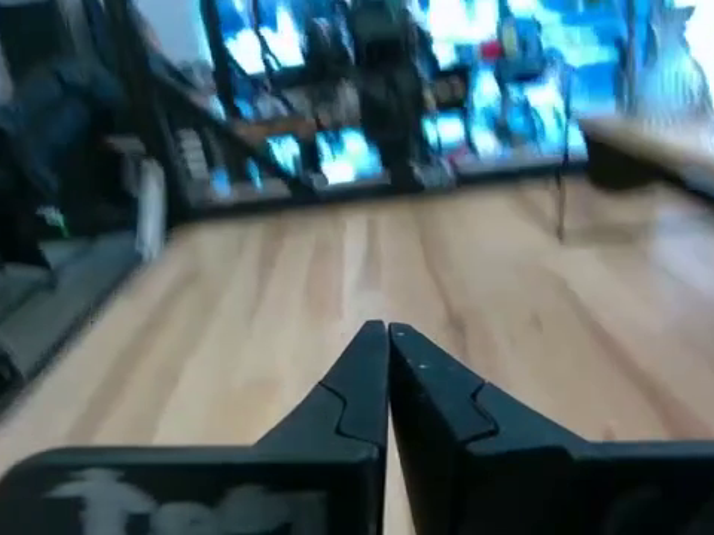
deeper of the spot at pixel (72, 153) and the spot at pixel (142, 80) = The spot at pixel (72, 153).
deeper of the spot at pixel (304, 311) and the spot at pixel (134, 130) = The spot at pixel (134, 130).
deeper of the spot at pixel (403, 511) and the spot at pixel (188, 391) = The spot at pixel (188, 391).
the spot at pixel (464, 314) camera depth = 44.1 cm.
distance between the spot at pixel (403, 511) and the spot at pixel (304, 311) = 24.8 cm.
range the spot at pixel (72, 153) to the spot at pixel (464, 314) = 72.4 cm.
